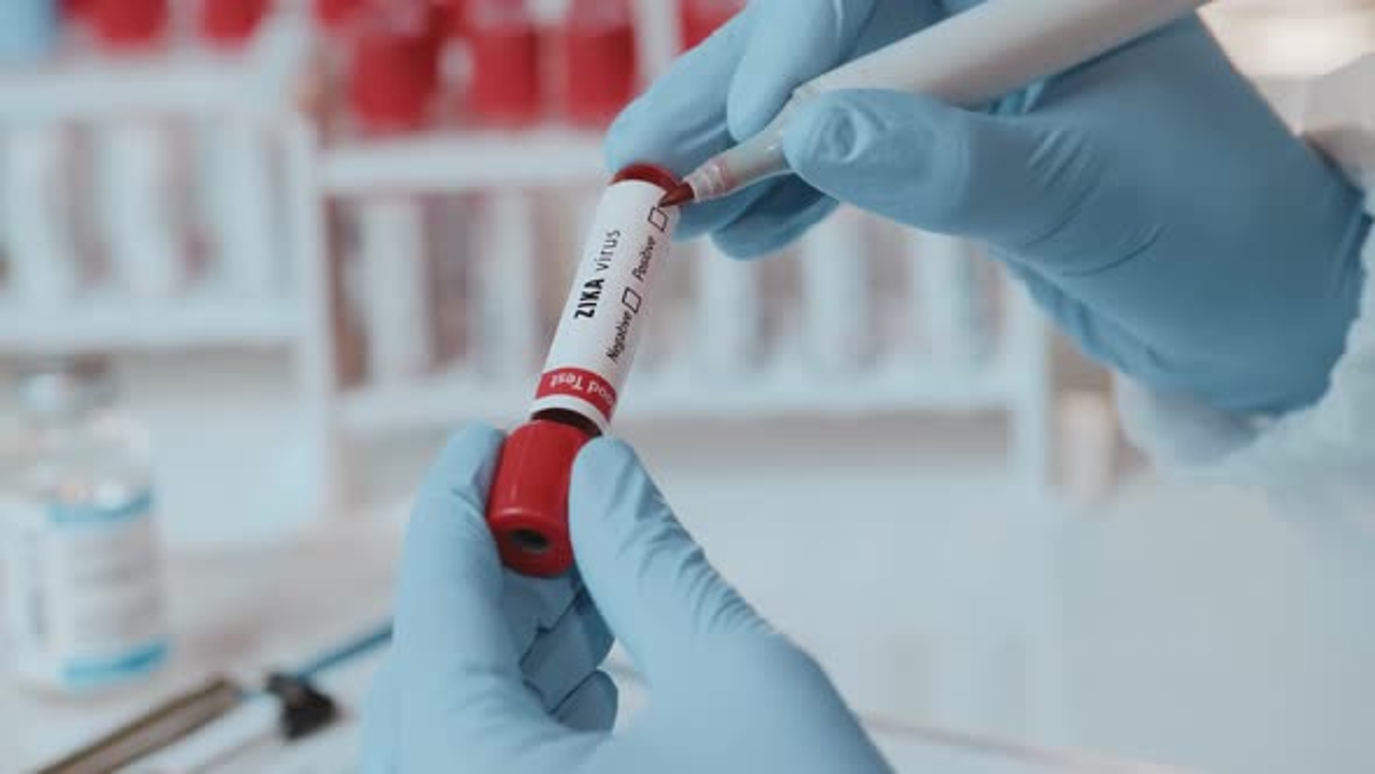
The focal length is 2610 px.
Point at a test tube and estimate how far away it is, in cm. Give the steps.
Position in the image: (581, 371)
Edge pixels: (511, 567), (656, 171)
Span in pixels = √((656 - 511)² + (567 - 171)²) = 422 px
Physical span ≈ 7.7 cm
Distance from the camera = focal length · physical span / span in pixels = 2610 · 7.7 / 422 = 47.6 cm
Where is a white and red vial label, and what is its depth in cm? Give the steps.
Position in the image: (609, 301)
Edge pixels: (574, 411), (649, 183)
Span in pixels = √((649 - 574)² + (411 - 183)²) = 240 px
Physical span ≈ 4.4 cm
Distance from the camera = focal length · physical span / span in pixels = 2610 · 4.4 / 240 = 47.9 cm
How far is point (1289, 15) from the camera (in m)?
0.711
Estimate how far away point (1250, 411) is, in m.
0.590
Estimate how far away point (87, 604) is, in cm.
64.9
